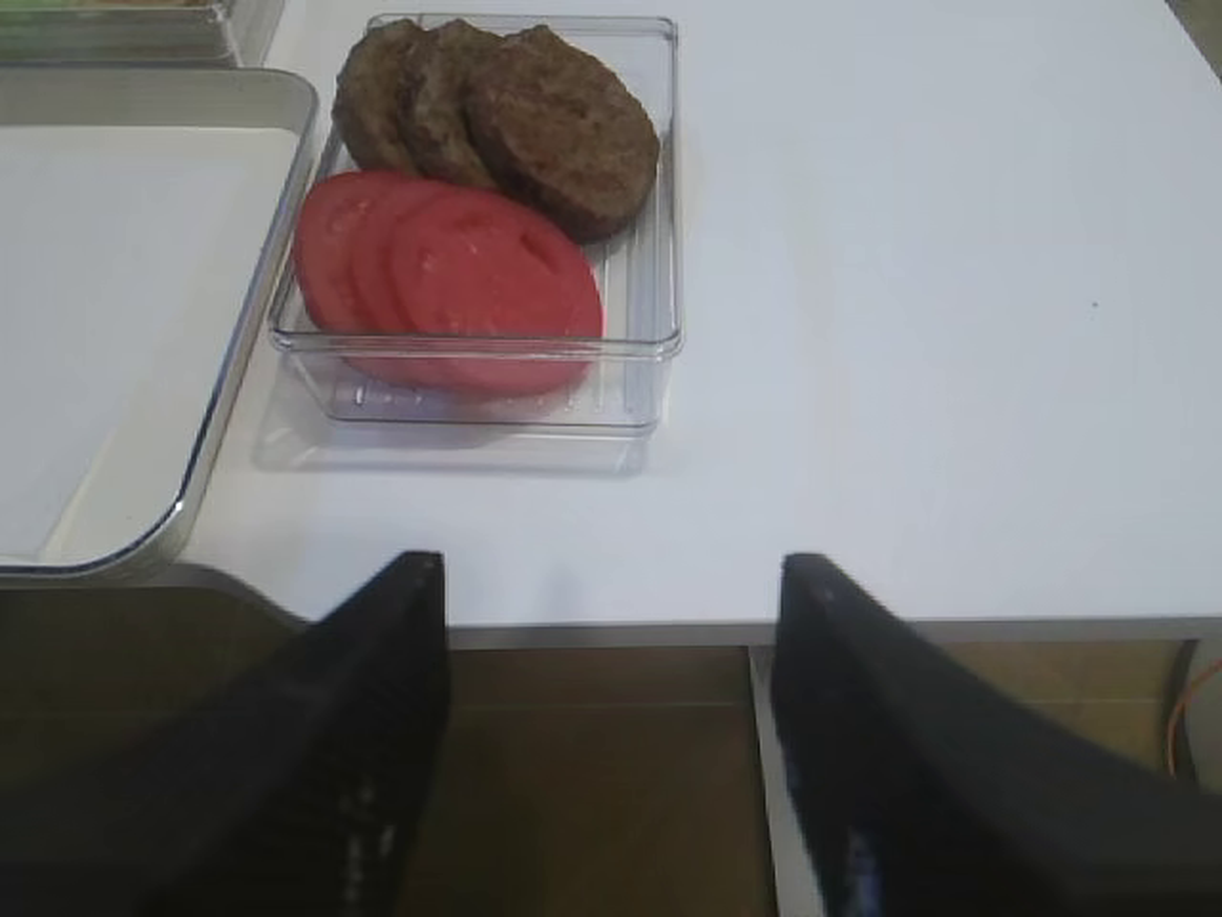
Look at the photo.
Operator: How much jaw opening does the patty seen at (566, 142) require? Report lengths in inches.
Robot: 3.1 in.
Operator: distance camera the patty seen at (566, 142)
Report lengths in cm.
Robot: 35.4 cm.
